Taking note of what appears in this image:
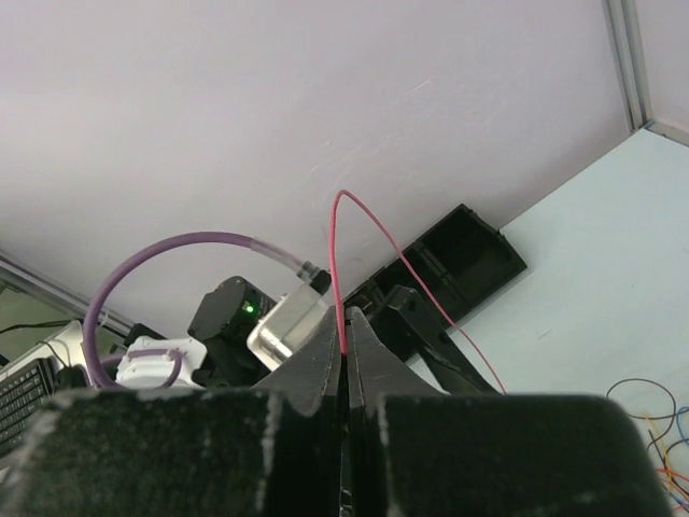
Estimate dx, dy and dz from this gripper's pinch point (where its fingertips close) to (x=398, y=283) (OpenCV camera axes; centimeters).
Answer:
(10.4, 2.9, 73.1)

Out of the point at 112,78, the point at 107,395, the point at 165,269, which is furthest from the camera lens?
the point at 165,269

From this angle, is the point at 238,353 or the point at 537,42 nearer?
the point at 238,353

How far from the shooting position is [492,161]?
803 mm

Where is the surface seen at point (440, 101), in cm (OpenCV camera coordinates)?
(15.4, -27.0, 70.8)

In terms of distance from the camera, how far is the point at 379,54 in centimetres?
63.8

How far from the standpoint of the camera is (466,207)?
2.794 ft

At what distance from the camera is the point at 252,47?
590 millimetres

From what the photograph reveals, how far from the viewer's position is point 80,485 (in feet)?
0.097

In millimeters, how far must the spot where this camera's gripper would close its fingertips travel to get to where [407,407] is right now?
117

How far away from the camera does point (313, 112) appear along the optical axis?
665 millimetres

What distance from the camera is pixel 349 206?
0.783 meters

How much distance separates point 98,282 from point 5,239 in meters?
0.147

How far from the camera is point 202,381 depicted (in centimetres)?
39.4

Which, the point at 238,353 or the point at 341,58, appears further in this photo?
the point at 341,58

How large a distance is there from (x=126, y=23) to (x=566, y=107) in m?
0.733

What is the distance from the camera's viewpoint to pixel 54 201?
0.643 meters

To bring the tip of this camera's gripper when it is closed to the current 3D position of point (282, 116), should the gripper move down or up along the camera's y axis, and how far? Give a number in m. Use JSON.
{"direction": "up", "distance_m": 0.243}

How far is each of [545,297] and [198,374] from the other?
0.559 meters

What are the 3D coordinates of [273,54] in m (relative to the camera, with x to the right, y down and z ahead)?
(-0.108, -0.298, 0.601)

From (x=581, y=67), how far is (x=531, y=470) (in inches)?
34.96

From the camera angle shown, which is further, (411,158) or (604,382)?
(411,158)

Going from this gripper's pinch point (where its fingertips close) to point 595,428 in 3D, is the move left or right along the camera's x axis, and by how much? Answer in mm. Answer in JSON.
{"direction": "right", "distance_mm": 20}

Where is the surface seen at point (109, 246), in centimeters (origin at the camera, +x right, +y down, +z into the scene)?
(-40.7, -2.6, 70.8)

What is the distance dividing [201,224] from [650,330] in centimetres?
71.0

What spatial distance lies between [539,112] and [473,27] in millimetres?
216

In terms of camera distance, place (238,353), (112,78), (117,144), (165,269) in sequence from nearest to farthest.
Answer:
(238,353)
(112,78)
(117,144)
(165,269)
